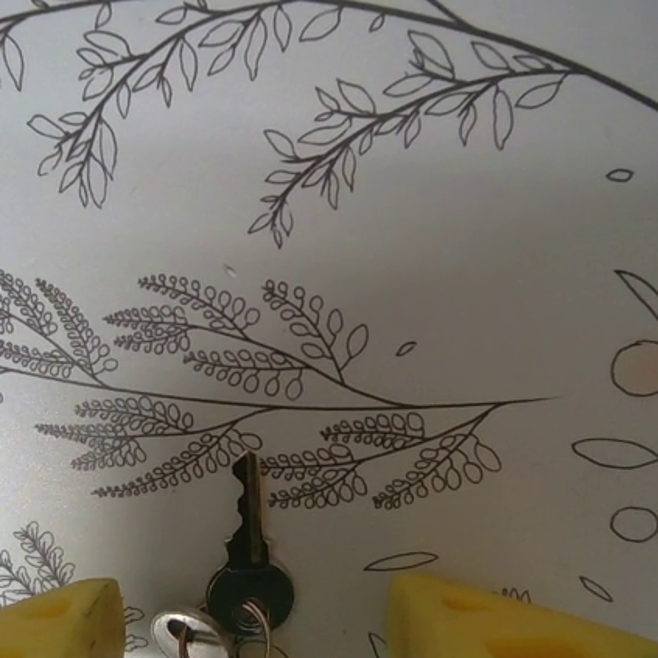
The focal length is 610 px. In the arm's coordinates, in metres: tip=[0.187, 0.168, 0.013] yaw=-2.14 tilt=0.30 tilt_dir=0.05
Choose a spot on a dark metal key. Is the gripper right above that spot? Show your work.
Dark metal key: pixel (246, 521)
Spot straight below the gripper: (257, 596)
Gap right in the picture ≈ -0.002 m
Gap up in the picture ≈ 0.012 m
Picture right, in the arm's axes = (cos(yaw), sin(yaw)) = (cos(-2.14), sin(-2.14)) = (-0.539, -0.842)
Picture up, in the arm's axes = (-sin(yaw), cos(yaw)) = (0.842, -0.539)
Move = gap right * picture right + gap up * picture up = -0.002 * (-0.539, -0.842) + 0.012 * (0.842, -0.539) = (0.011, -0.005) m
Target = tip + move = (0.187, 0.168) + (0.011, -0.005) = (0.198, 0.163) m
Distance to move = sqrt(0.011^2 + (-0.005)^2) = 0.012 m
Lined up (within 0.02 m)? 0.012 < 0.02, so yes
